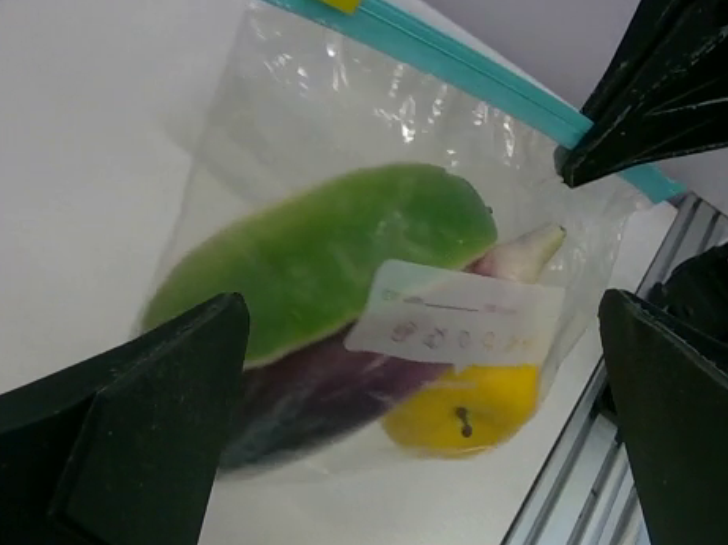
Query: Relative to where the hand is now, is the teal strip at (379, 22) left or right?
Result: left
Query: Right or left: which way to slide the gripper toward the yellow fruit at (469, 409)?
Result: right
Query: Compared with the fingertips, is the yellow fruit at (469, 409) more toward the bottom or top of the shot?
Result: bottom
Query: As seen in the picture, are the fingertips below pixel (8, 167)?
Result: yes
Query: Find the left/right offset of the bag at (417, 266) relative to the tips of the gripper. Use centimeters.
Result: left: 0.1
